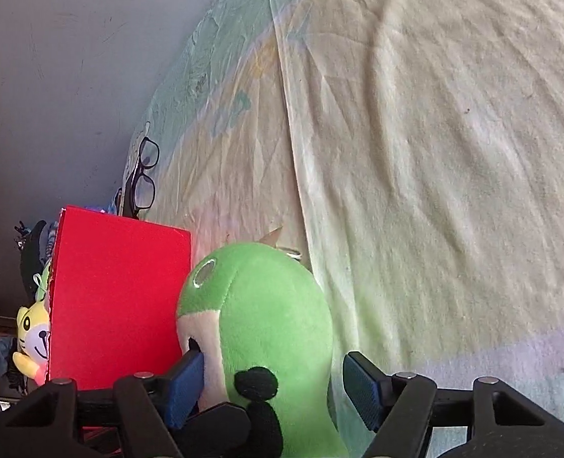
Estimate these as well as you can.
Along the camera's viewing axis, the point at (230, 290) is 13.0 cm out.
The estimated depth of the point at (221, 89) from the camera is 39.4 cm.
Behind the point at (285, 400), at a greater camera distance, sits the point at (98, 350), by 14.9 cm.
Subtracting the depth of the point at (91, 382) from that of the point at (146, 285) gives 6.9 cm.
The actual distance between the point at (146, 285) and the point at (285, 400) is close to 23.7 cm.
